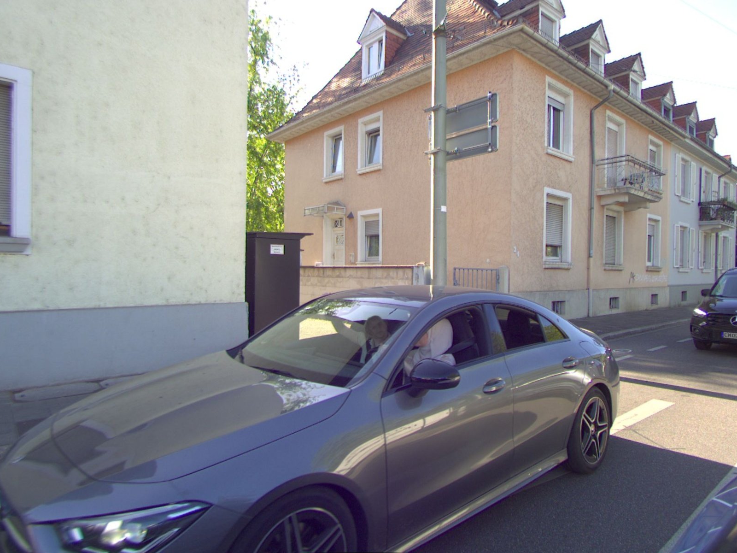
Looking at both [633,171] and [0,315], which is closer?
[0,315]

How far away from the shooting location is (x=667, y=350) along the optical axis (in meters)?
9.29

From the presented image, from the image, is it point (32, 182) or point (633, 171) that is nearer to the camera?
point (32, 182)

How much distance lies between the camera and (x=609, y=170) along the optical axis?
16.0 metres

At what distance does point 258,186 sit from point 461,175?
17196 mm

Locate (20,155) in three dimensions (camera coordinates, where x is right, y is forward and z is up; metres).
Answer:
(-4.08, 5.26, 1.37)

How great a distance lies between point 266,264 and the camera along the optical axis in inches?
294

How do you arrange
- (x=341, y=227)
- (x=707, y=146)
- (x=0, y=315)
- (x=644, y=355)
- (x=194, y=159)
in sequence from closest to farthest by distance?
(x=0, y=315) → (x=194, y=159) → (x=644, y=355) → (x=341, y=227) → (x=707, y=146)

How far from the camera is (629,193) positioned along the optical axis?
15338mm

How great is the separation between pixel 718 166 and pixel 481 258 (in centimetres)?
2109

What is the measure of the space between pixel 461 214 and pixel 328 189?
6804mm

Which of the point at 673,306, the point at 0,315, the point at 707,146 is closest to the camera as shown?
the point at 0,315

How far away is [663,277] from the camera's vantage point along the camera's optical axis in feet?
65.5

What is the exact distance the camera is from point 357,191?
16902 millimetres

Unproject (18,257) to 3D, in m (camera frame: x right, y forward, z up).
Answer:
(-4.10, 5.28, 0.22)

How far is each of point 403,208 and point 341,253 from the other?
162 inches

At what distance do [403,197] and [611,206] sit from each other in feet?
25.6

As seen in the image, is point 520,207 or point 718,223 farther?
point 718,223

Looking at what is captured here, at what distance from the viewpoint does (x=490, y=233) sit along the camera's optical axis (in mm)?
12697

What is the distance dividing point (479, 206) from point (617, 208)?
727cm

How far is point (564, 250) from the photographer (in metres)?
14.5

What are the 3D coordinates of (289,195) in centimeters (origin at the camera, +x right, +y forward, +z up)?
(-359, 2062, 352)

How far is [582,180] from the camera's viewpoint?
14735 millimetres
